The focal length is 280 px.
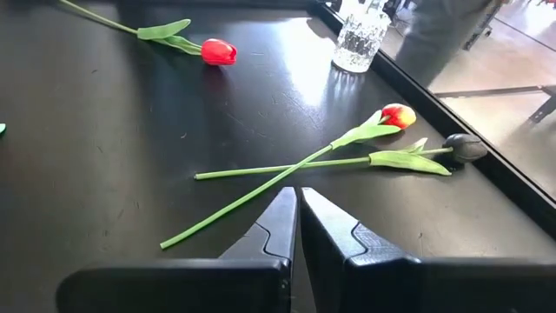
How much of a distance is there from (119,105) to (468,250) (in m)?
0.371

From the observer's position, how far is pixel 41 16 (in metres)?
0.383

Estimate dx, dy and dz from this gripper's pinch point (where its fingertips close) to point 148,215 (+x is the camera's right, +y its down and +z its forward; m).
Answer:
(-0.110, 0.029, 0.110)

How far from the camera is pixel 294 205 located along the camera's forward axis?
0.087 meters

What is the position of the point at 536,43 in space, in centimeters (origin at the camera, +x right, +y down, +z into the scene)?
(339.8, -144.1, 366.1)

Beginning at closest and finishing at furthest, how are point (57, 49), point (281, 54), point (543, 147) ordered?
point (57, 49), point (281, 54), point (543, 147)

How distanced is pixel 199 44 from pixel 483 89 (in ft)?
9.256

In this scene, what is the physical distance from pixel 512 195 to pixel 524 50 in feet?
14.043

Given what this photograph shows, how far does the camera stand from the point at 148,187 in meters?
0.237

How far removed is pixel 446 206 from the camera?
291 mm

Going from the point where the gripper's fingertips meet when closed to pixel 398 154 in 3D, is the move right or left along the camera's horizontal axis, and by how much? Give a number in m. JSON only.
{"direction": "right", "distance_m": 0.122}

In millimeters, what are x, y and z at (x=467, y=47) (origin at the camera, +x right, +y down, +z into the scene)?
(2124, -1177, 3103)

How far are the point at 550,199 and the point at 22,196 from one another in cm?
50.1

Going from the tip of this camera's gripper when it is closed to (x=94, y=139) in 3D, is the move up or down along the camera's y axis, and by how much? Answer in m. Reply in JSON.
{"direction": "up", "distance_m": 0.031}

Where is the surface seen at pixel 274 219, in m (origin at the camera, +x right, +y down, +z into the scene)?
(-0.001, 0.018, 0.076)

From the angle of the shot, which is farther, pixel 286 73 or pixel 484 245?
pixel 286 73

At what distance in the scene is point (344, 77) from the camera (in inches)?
17.08

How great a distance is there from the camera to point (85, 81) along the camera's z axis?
311mm

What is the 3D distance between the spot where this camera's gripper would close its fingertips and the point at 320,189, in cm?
16.7

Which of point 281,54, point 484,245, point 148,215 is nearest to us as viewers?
point 148,215

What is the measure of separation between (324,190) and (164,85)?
0.725 ft

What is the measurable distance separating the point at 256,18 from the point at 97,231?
454 mm

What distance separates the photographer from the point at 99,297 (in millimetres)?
35

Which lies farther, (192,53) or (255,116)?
(192,53)

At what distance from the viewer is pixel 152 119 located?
29.1cm

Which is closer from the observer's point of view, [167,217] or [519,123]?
[167,217]

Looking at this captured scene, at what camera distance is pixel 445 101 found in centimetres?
219.9
